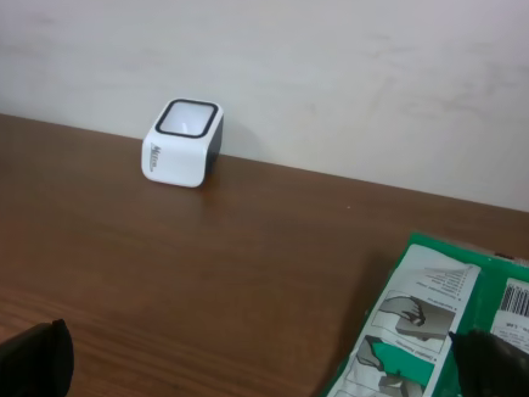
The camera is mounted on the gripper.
Compute the depth of the green packet at pixel (457, 289) in camera coordinates. Use millimetres. Answer in JSON.
Answer:
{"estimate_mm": 312}
Are my finger tips less than 480 mm off from the barcode at pixel (524, 302)? Answer in JSON.
Answer:
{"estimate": true}
Where does the green packet at pixel (457, 289) sit, left or right, with respect to the gripper? Answer in JSON.
Answer:
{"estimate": "right"}
